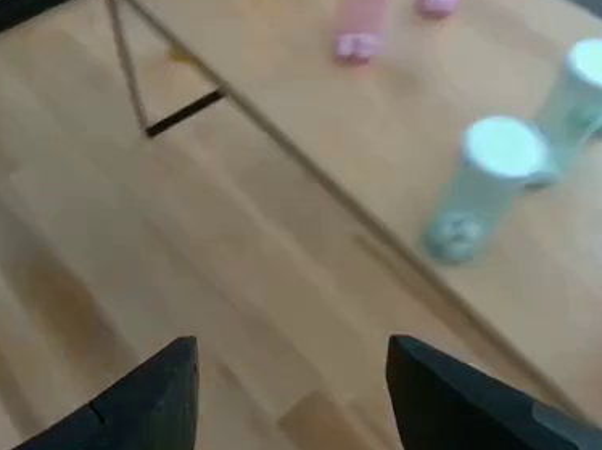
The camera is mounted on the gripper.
(1) Is the arm lined up on the white cap near (504, 143), give or take 0.033 metres?
Solution: nope
(2) How far ahead of your fingertips is the pink bottle near (364, 50), counting only the way the gripper faces?
Solution: about 0.199 metres
(3) Where is the pink bottle near (364, 50) left-right relative to the gripper fingers, and how far?
Solution: right 0.048 metres
